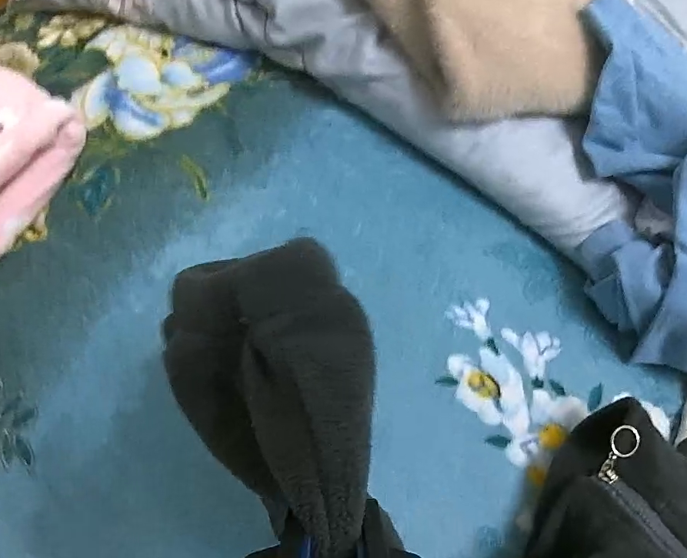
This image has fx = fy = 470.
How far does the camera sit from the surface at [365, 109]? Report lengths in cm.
about 38.0 cm

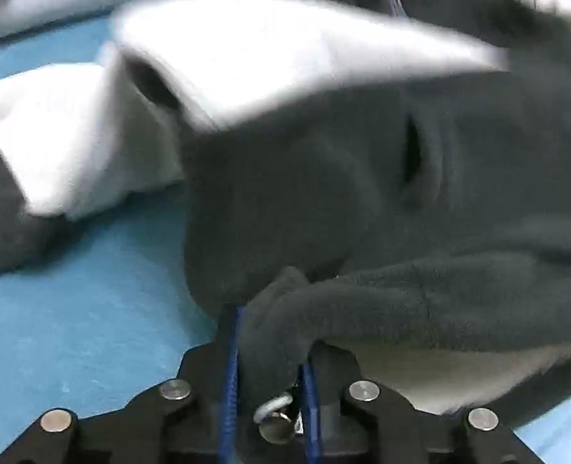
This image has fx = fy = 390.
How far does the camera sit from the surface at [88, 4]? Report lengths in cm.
about 27.6 cm

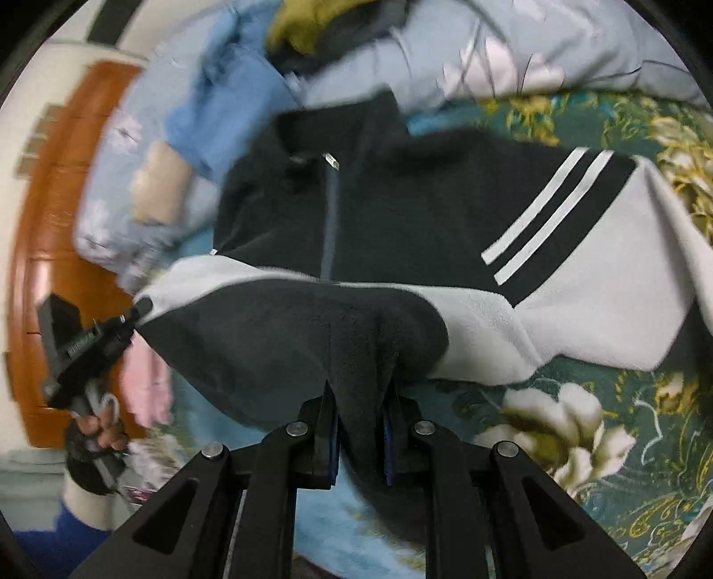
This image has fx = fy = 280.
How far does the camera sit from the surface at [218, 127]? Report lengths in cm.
about 30.7 cm

